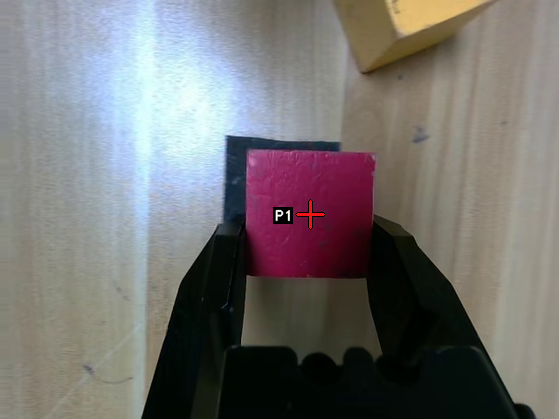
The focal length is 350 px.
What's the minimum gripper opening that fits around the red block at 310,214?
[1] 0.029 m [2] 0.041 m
2
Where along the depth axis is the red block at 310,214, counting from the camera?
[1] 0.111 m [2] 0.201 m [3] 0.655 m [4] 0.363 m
1
